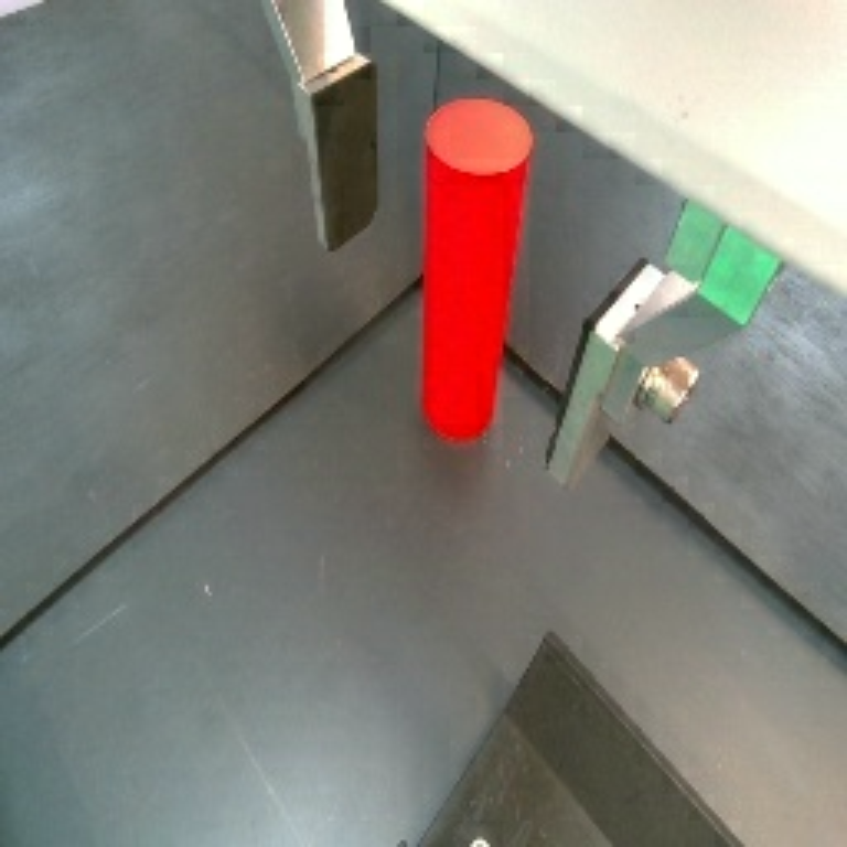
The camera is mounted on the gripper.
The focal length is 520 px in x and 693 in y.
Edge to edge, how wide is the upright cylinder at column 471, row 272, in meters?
Somewhere near 0.047 meters.
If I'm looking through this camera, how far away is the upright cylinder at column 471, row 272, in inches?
Depth: 10.2 inches.
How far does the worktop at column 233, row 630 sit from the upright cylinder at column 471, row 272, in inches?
7.6 inches
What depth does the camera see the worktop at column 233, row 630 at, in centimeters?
It's roughly 28.6 centimeters from the lens.
